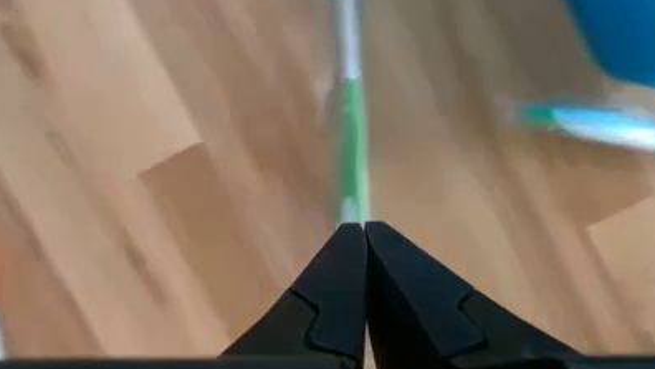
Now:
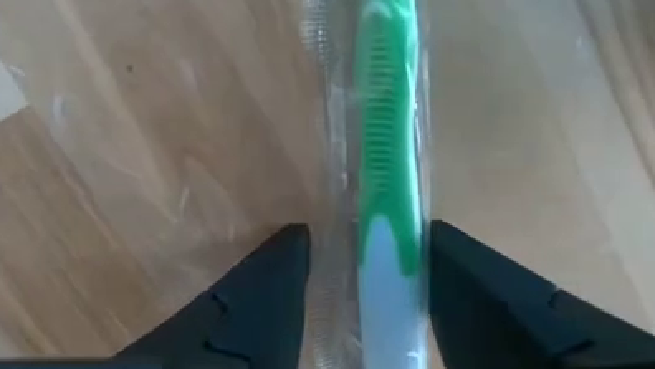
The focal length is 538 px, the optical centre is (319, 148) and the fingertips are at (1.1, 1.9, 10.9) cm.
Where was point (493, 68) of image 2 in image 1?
[401, 126]
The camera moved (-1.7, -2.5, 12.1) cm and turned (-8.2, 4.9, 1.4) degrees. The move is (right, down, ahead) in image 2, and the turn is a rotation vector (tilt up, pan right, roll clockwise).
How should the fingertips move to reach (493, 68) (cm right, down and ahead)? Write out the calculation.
Match in image 1: (401, 126)
Lens distortion: small
With the camera's turn undone = (401, 126) rotated by (8.2, -4.9, -1.4) degrees = (354, 47)
Disparity in x = 354 - 493 = -139 px
Pixels from centre = 354 - 319 = 35 px
Depth = (focal length * move right - pixels from centre * move ahead) / disparity = (538 * (-1.7) - 35 * 12.1) / (-139) = (-914.6 - 423.5) / (-139) = -1338.1 / (-139) = 9.6 cm
Right of the camera = (x - centre x) * depth / focal length = (493 - 319) * 9.6 / 538 = 3.1 cm
Down from the camera = (y - centre y) * depth / focal length = (68 - 148) * 9.6 / 538 = -1.4 cm
From the fingertips = (right, down, depth) - fingertips = (3.1, -1.4, 9.6) - (1.1, 1.9, 10.9) = (2.0, -3.3, -1.3) cm
Between the fingers? no
